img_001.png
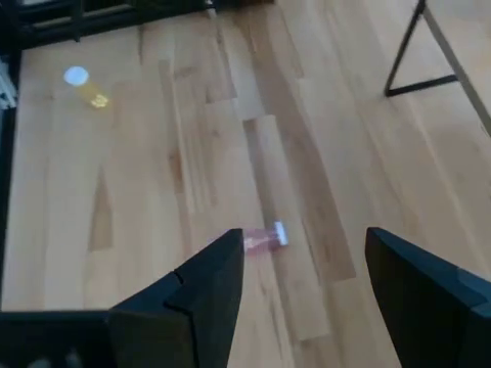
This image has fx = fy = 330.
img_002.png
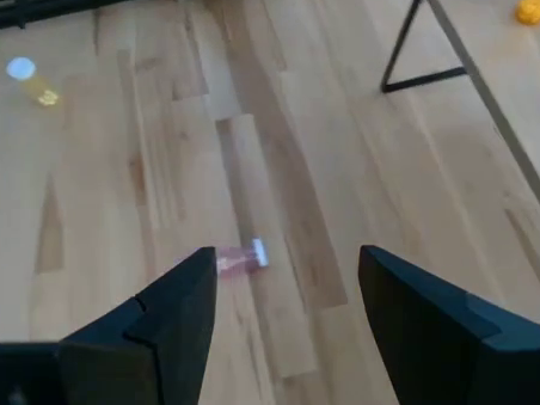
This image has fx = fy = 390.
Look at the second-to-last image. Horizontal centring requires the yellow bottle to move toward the right.
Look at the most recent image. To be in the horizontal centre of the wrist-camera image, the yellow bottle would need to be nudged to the right.
